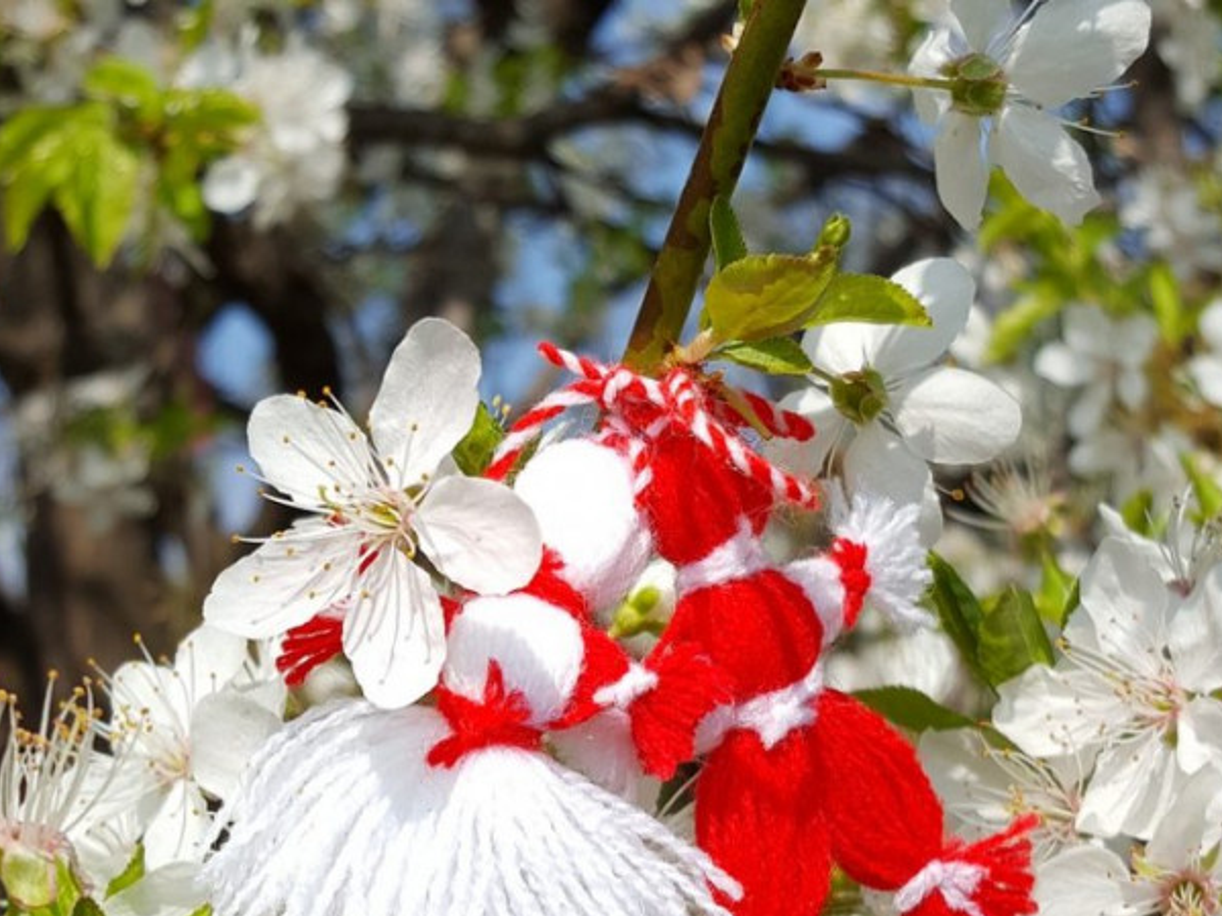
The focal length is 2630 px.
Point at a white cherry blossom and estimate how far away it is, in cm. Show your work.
Position in the image: (380, 519)
Endpoints: (355, 678), (449, 327)
Span in the image = √((449 − 355)² + (678 − 327)²) = 363 px
Physical span ≈ 2.9 cm
Distance = focal length × physical span / span in the image = 2630 × 2.9 / 363 = 21.0 cm
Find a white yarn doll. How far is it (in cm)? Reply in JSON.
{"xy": [490, 812], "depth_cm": 20.0}
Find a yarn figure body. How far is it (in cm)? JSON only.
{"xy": [796, 735], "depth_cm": 21.5}
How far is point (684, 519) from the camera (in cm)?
21.6
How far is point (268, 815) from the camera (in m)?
0.202
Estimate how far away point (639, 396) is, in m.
0.217
